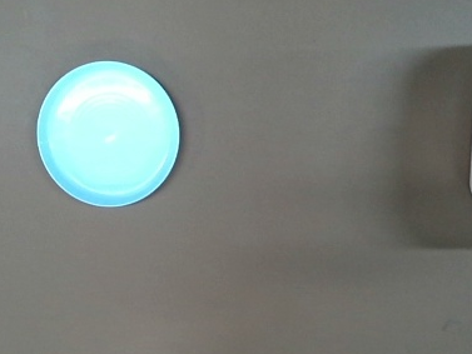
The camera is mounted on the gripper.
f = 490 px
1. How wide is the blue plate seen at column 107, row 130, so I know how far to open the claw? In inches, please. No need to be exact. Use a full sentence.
The breadth of the blue plate seen at column 107, row 130 is about 7 inches.
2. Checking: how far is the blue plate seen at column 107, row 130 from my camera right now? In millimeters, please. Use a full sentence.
The blue plate seen at column 107, row 130 sits 635 millimeters from the camera.
